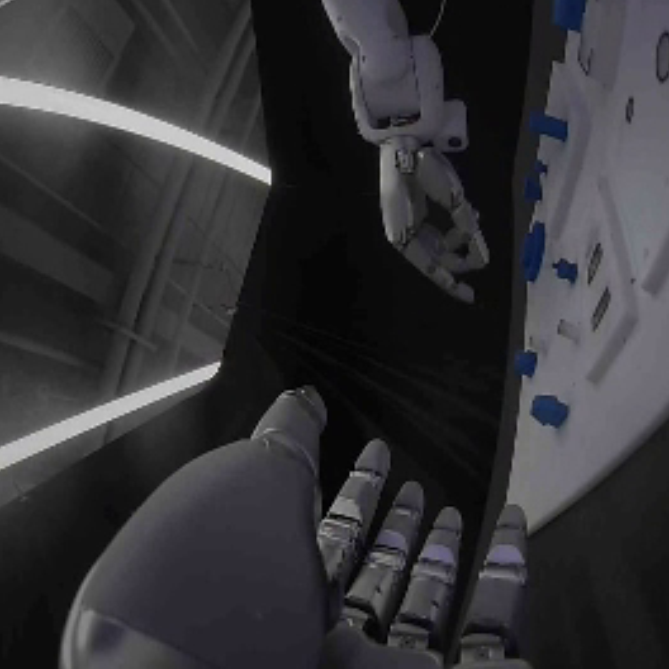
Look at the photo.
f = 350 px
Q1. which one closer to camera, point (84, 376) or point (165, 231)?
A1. point (84, 376)

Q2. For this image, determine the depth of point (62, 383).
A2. 1.89 m

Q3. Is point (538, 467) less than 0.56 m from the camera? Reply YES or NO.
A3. YES

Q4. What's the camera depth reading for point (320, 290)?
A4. 1.61 m

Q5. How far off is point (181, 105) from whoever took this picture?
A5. 2.57 m

